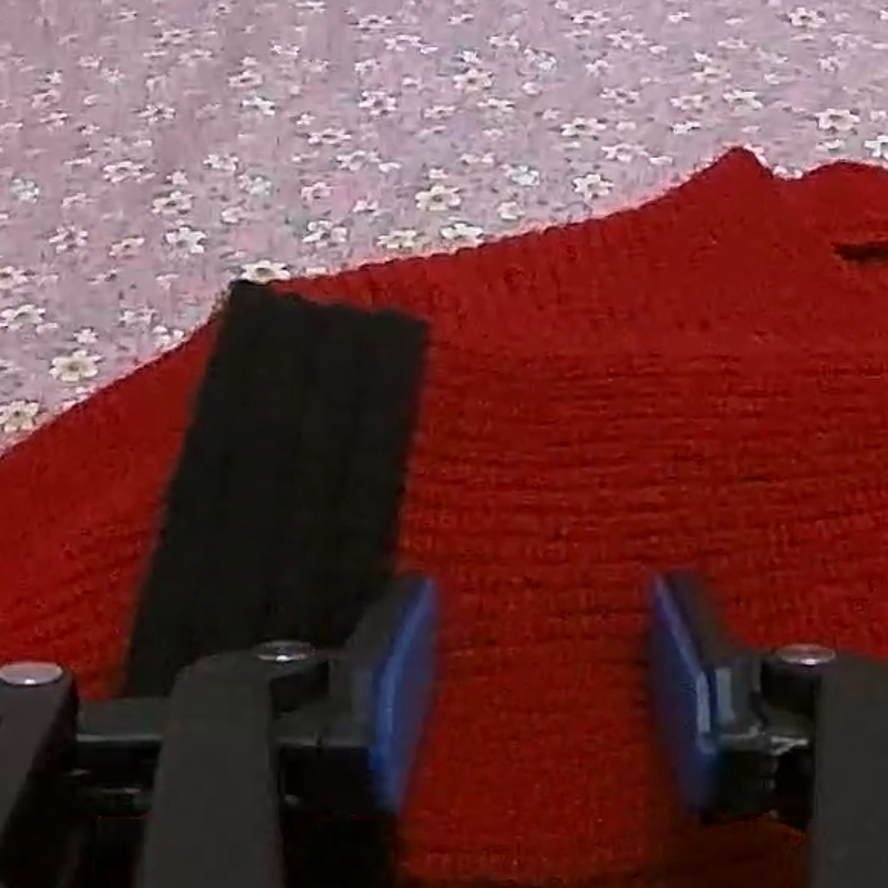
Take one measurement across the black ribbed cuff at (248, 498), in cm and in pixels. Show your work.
Real size ~ 3.6 cm
Edge pixels: (167, 483), (399, 527)
Size in pixels = sqrt((399 - 167)**2 + (527 - 483)**2) = 236 px
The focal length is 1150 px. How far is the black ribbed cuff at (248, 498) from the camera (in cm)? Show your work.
Distance = focal length * real size / size in pixels = 1150 * 3.6 / 236 = 17.5 cm
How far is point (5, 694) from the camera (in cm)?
9.1
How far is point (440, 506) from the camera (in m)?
0.18
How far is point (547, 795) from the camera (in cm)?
13.7
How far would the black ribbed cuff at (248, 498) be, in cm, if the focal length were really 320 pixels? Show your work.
Distance = focal length * real size / size in pixels = 320 * 3.6 / 236 = 4.9 cm
